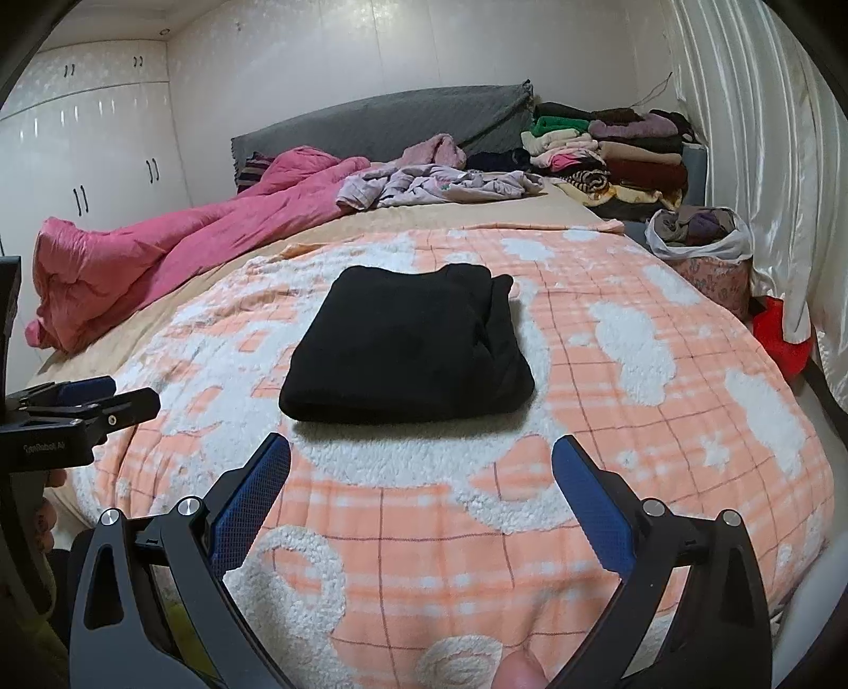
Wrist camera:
Pushing the grey headboard located at [487, 118] to the black garment located at [392, 347] moves it, in depth from the camera, closer
the on-screen vertical direction for getting the grey headboard located at [487, 118] to the black garment located at [392, 347] is down
